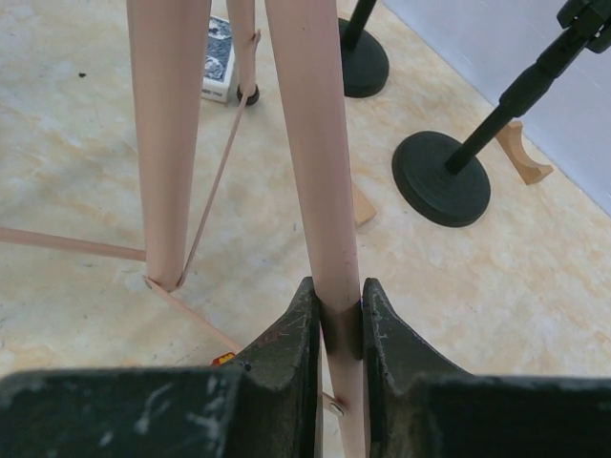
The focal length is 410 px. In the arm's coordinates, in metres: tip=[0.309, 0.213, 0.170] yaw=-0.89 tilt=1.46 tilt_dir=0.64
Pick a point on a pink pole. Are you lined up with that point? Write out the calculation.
Pink pole: at (303, 19)
Spot straight below the gripper: (259, 383)
Error right in the image ≈ -0.042 m, after correcting for the viewing angle (in raw pixels, the point is right of the landing spot)
Error up in the image ≈ 0.011 m
Image right, in the arm's axes = (cos(yaw), sin(yaw)) = (cos(-0.89), sin(-0.89)) = (0.629, -0.777)
Image up, in the arm's axes = (-sin(yaw), cos(yaw)) = (0.777, 0.629)
Move = error right * image right + error up * image up = -0.042 * (0.629, -0.777) + 0.011 * (0.777, 0.629) = (-0.018, 0.040) m
Goal = tip + move = (0.309, 0.213) + (-0.018, 0.040) = (0.291, 0.253) m
Length of the move = sqrt((-0.018)^2 + 0.040^2) = 0.044 m
Lined up (within 0.02 m)? 0.044 >= 0.02, so no
